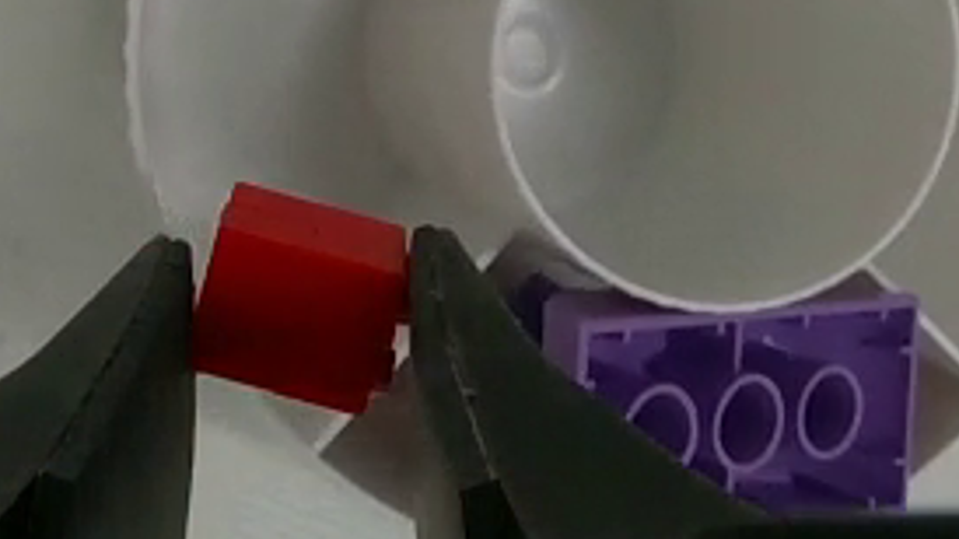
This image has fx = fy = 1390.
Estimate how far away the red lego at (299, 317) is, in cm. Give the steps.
True span: about 2.0 cm
Opposite edges: (279, 394), (330, 208)
Span in pixels = sqrt((330 - 279)^2 + (394 - 208)^2) = 193 px
Distance from the camera = focal length * true span / span in pixels = 1390 * 2.0 / 193 = 14.4 cm
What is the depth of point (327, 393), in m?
0.140
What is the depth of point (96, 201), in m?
0.277
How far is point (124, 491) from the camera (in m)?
0.096
